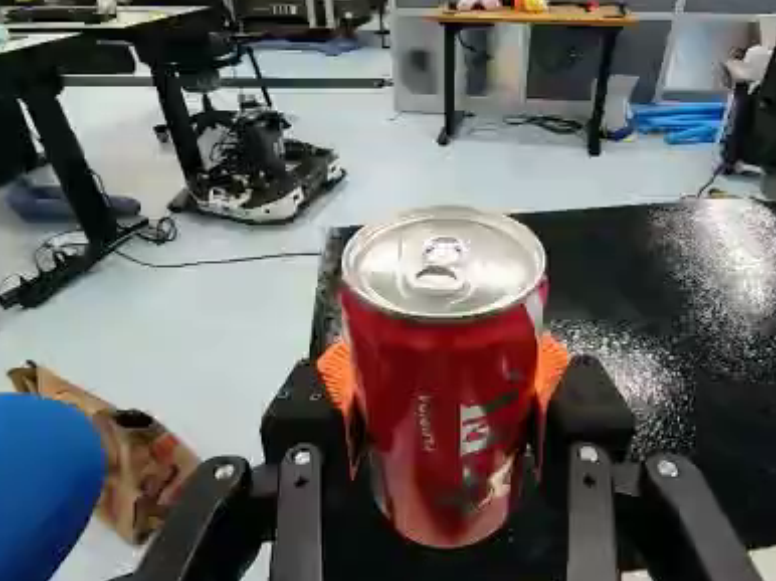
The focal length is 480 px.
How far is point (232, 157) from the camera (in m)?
2.178
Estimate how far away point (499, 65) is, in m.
3.038
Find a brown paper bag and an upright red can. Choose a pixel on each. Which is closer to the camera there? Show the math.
Brown paper bag: pixel (121, 451), depth ≈ 88.2 cm
Upright red can: pixel (441, 431), depth ≈ 13.2 cm
Compare the depths: 13.2 < 88.2
Closer: upright red can
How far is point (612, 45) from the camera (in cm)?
251.1
